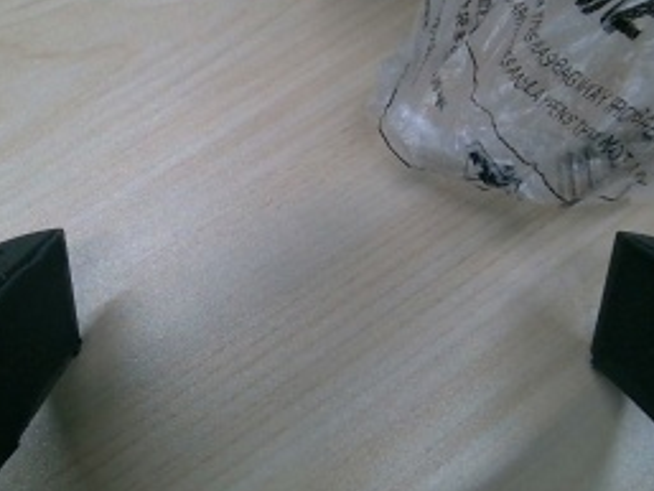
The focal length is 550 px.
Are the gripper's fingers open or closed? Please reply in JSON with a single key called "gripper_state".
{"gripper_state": "open"}
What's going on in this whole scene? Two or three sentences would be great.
The camera looks at a light surface with a diagonal wood grain, mostly bare in the middle. Some crinkled see-through plastic with black lettering sits at the upper right, partly out of view. The dark fingers of a gripper come in from both sides, apart from each other and holding nothing between them.
Is the gap between the camera and the spot at (617, 217) smaller than 6.2 centimeters? Answer yes or no.
No.
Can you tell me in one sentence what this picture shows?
A crumpled clear plastic bag with dark printing lies on a pale wood-grain surface, with two black gripper fingers at the left and right edges.
